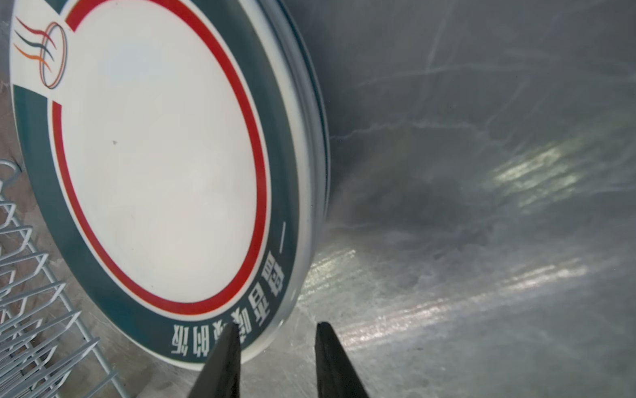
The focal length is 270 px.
Prompt: How far away does the spot at pixel (169,262) sit from the point where this was shot?
Response: Around 13.3 cm

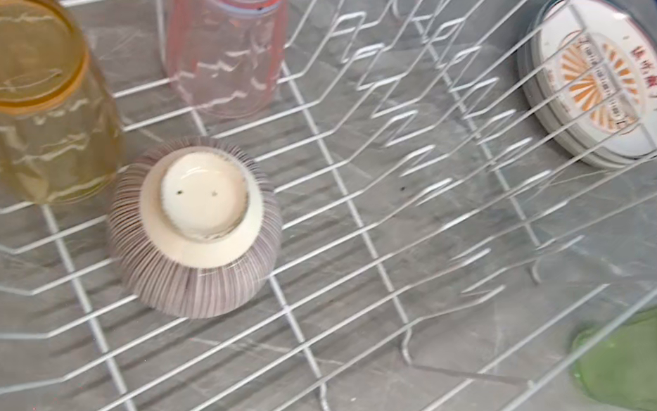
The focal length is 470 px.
Prompt: How far away does the spot at pixel (34,290) sit from the point where this was shot?
Response: Around 29.3 cm

